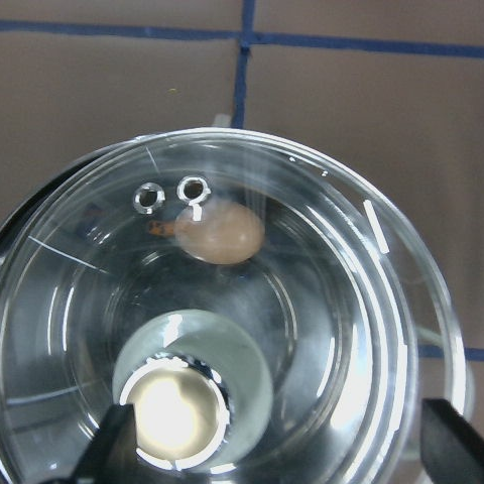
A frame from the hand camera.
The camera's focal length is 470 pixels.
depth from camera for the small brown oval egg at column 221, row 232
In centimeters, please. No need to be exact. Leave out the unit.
29
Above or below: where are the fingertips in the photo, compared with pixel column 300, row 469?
above
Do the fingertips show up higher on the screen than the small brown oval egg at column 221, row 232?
no
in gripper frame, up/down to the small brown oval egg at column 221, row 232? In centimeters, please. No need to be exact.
5 up
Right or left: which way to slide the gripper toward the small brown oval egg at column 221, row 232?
left
